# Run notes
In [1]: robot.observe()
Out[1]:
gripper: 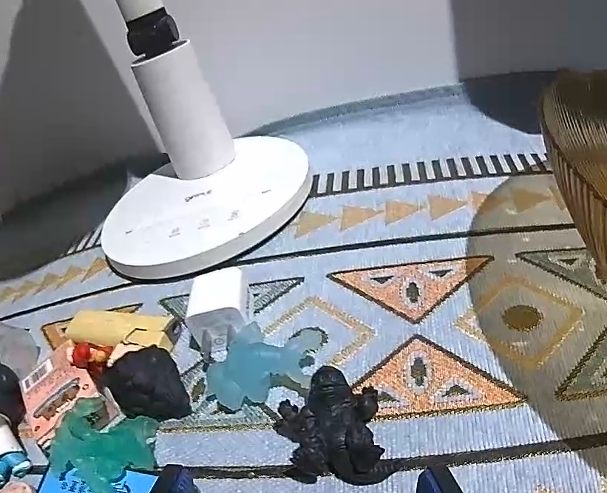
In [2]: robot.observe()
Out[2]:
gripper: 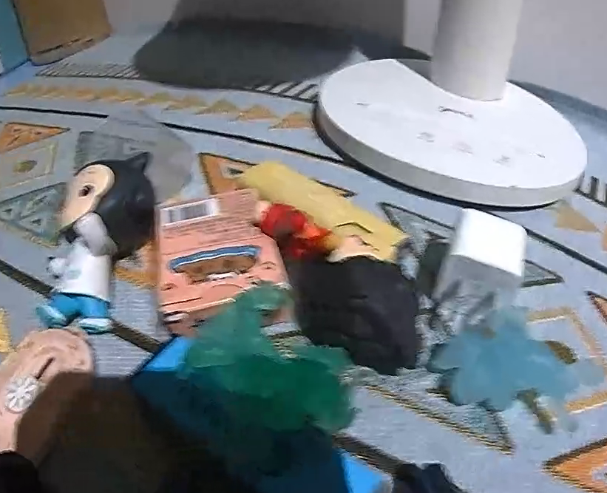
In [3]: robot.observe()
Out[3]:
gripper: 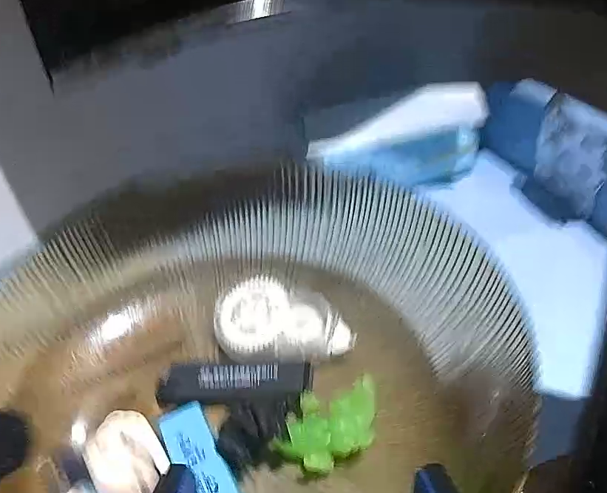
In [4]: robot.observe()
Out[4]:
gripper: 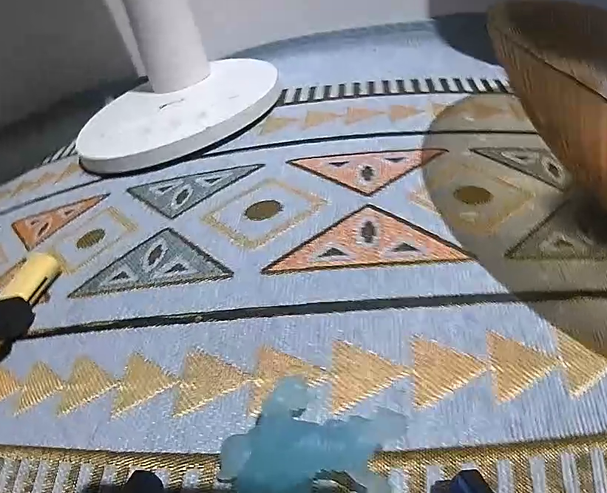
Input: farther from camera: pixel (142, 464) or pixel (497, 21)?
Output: pixel (497, 21)
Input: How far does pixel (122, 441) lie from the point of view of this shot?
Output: 13.8 cm
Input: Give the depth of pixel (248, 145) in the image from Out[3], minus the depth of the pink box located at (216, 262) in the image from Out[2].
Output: 24.5 cm
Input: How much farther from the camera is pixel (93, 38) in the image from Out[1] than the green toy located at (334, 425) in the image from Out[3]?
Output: 15.5 cm
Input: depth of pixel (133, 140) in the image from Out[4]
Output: 28.3 cm
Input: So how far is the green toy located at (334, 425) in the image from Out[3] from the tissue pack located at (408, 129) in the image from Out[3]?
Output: 22.4 cm
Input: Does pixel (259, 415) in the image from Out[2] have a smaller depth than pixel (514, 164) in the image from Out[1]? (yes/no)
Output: yes
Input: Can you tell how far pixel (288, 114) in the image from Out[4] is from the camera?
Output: 30.1 cm
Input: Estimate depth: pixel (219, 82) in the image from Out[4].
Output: 32.9 cm
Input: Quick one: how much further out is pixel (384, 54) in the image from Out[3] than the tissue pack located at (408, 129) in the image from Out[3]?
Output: 6.0 cm
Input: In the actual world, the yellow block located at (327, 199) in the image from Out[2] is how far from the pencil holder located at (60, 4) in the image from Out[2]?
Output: 40.4 cm
